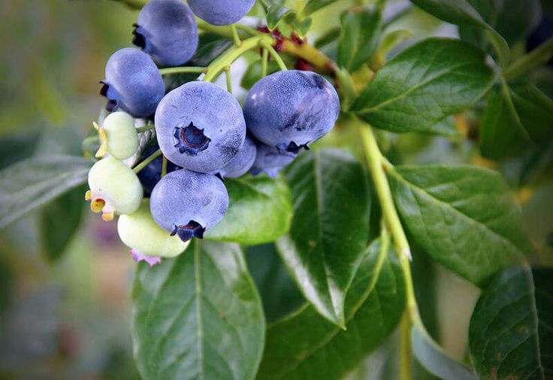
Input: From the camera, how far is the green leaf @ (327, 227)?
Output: 6.2 inches
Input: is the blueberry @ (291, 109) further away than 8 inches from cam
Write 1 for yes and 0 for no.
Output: 0
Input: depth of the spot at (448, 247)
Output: 6.0 inches
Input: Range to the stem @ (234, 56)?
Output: 5.0 inches
